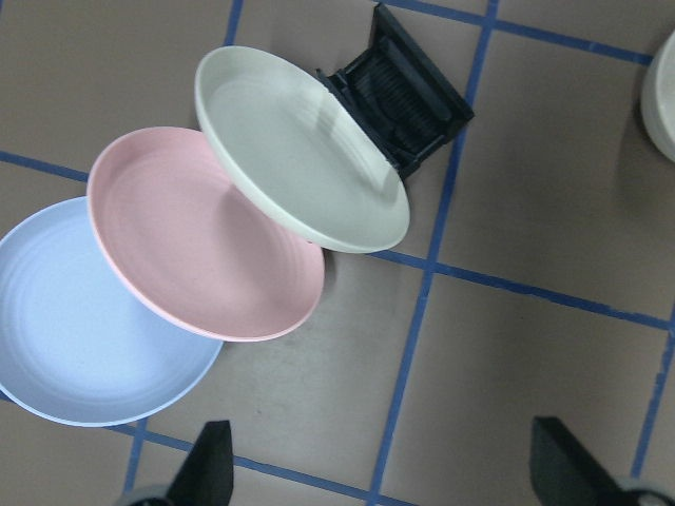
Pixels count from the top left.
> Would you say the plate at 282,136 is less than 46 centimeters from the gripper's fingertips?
yes
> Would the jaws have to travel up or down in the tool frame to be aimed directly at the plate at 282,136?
up
